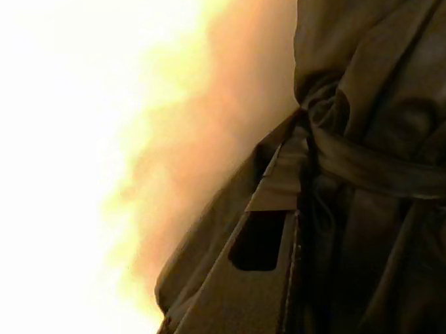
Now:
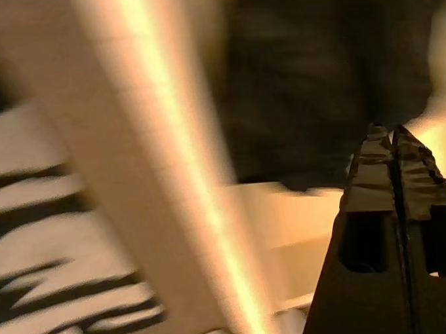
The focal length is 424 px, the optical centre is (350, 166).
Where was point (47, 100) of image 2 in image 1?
out of view
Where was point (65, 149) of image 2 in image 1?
out of view
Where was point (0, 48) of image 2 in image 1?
out of view
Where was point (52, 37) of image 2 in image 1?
out of view
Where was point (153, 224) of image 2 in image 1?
out of view
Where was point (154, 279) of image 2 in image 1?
out of view
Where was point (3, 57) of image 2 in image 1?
out of view
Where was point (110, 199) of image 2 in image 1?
out of view
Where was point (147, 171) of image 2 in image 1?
out of view
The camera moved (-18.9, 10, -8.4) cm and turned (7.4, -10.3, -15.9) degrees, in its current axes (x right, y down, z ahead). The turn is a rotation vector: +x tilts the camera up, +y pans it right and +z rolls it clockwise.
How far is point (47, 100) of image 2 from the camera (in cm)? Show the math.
Match in image 1: out of view, so can't triangulate
Depth by eye ≈ 53.1 cm
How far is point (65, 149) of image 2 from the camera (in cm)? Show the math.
Match in image 1: out of view, so can't triangulate
Depth by eye ≈ 57.1 cm
